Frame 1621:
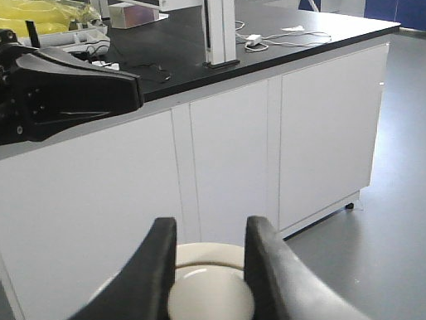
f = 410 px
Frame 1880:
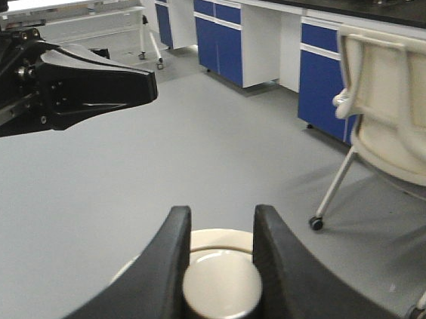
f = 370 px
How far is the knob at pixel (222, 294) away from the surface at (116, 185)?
193.8 cm
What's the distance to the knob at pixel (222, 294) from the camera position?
9.3 cm
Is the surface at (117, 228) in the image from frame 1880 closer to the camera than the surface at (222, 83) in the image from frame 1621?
No
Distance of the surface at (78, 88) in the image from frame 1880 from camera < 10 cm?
No
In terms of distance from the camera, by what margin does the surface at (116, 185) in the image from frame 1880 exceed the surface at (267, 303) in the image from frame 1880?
187.3 cm
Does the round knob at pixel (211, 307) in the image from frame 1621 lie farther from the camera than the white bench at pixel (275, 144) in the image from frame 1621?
No
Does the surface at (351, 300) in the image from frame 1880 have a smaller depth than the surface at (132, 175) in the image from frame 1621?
Yes
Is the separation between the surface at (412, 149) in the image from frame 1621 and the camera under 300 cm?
Yes
